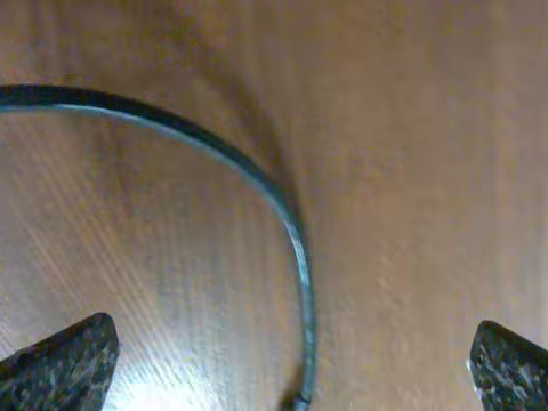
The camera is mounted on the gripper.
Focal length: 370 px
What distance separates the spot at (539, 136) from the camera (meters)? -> 0.151 m
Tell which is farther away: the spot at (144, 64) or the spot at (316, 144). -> The spot at (316, 144)
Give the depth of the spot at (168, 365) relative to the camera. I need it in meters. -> 0.146 m
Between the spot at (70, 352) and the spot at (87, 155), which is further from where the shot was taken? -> The spot at (87, 155)
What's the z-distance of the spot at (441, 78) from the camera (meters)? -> 0.131 m
